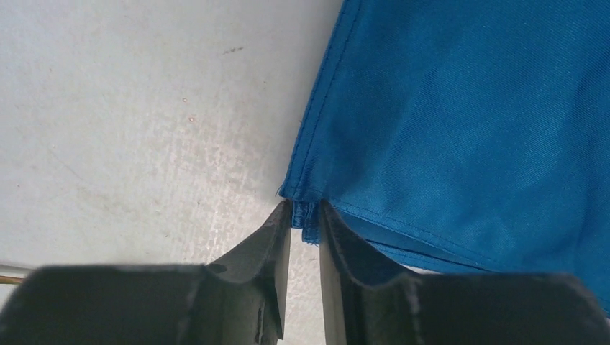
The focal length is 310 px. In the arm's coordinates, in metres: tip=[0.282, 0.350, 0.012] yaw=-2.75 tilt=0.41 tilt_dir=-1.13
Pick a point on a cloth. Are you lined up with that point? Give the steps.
Cloth: pixel (452, 146)
Spot straight below the gripper: (304, 207)
Error right in the image ≈ 0.064 m
Error up in the image ≈ 0.032 m
Image right, in the arm's axes = (cos(yaw), sin(yaw)) = (cos(-2.75), sin(-2.75)) = (-0.924, -0.382)
Image up, in the arm's axes = (-sin(yaw), cos(yaw)) = (0.382, -0.924)
Move = error right · image right + error up · image up = 0.064 · (-0.924, -0.382) + 0.032 · (0.382, -0.924) = (-0.047, -0.054) m
Goal = tip + move = (0.282, 0.350) + (-0.047, -0.054) = (0.235, 0.296) m
Distance to move = √((-0.047)² + (-0.054)²) = 0.072 m
Lined up (within 0.02 m)? 0.072 ≥ 0.02, so no
